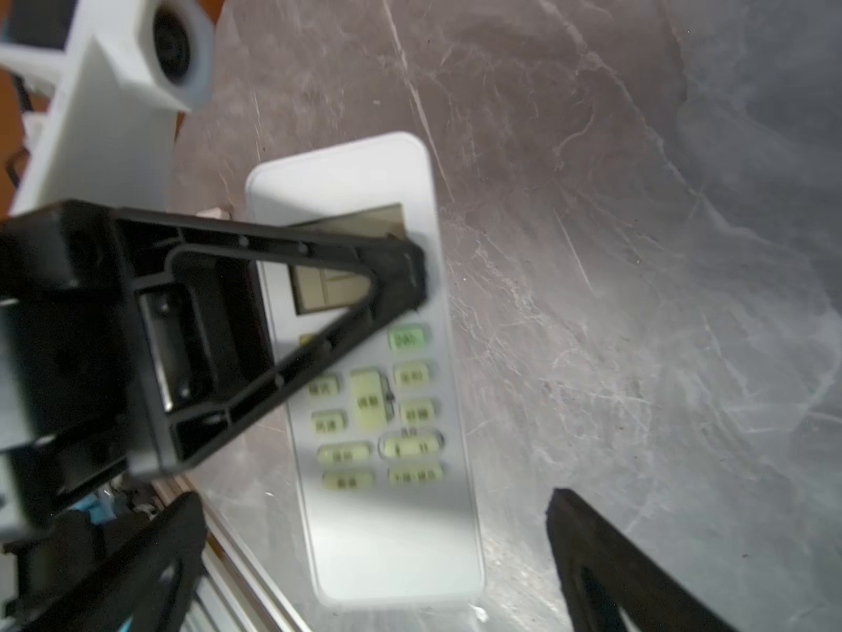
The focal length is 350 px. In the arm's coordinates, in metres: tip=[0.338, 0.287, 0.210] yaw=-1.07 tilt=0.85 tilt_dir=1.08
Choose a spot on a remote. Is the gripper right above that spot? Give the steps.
Remote: at (395, 546)
Going straight down, the gripper lands at: (393, 496)
Error right in the picture ≈ -0.002 m
Error up in the picture ≈ -0.014 m
Picture right, in the arm's axes = (cos(yaw), sin(yaw)) = (cos(-1.07), sin(-1.07)) = (0.480, -0.877)
Picture up, in the arm's axes = (-sin(yaw), cos(yaw)) = (0.877, 0.480)
Move = error right * picture right + error up * picture up = -0.002 * (0.480, -0.877) + (-0.014) * (0.877, 0.480) = (-0.013, -0.005) m
Goal = tip + move = (0.338, 0.287) + (-0.013, -0.005) = (0.325, 0.282) m
Distance to move = sqrt((-0.013)^2 + (-0.005)^2) = 0.014 m
Lined up (within 0.02 m)? 0.014 < 0.02, so yes
